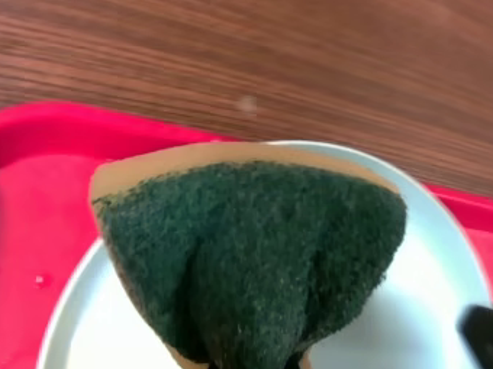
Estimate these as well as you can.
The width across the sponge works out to 2 inches.
